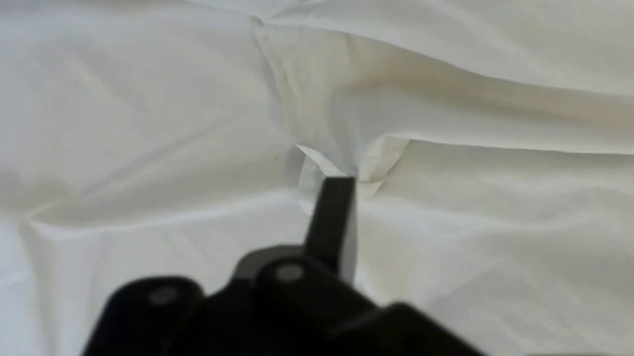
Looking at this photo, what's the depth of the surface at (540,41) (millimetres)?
293
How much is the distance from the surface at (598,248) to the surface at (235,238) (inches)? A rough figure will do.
8
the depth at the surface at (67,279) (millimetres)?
430
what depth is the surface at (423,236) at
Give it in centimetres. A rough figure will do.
38
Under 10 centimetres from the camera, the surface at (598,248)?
no
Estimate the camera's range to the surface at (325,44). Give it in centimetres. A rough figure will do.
36
